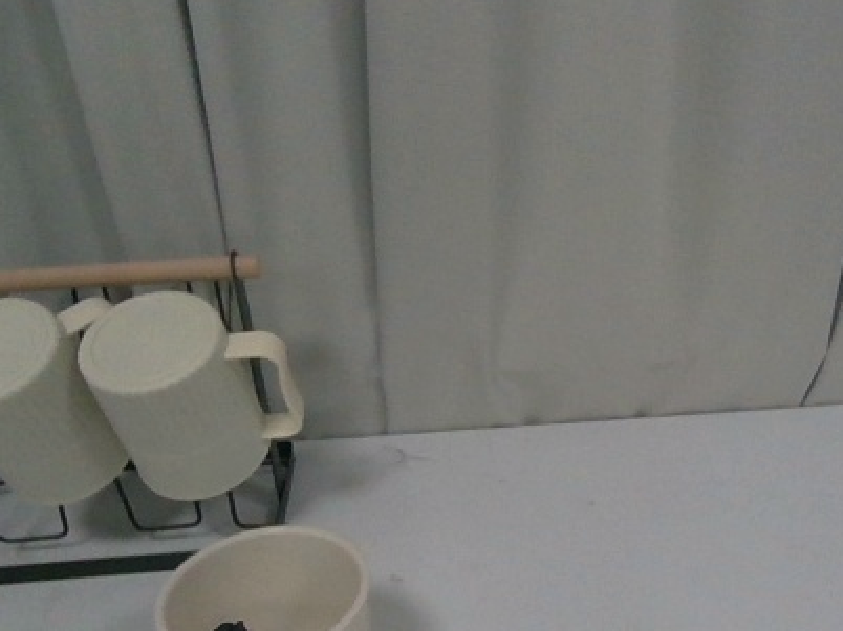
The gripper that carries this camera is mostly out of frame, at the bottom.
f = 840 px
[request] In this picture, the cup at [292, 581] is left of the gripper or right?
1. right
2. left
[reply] 2
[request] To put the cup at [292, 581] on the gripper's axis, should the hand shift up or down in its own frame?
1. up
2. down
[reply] 2
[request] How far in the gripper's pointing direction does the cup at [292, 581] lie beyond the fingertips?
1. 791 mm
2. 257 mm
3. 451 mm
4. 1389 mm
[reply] 2
